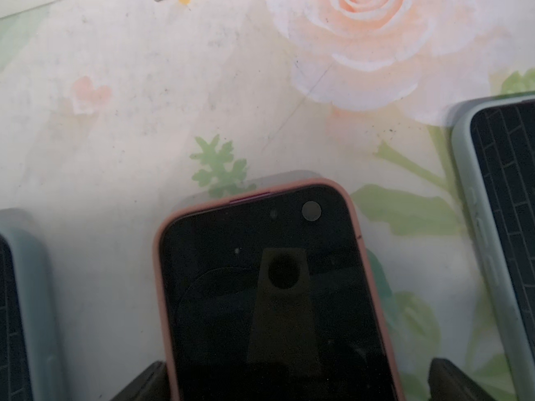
in-plane offset from the tool axis to the pink-cased phone:
1.9 cm left and 4.6 cm up.
fingers to the pink-cased phone forward along the tool axis:
2.9 cm.
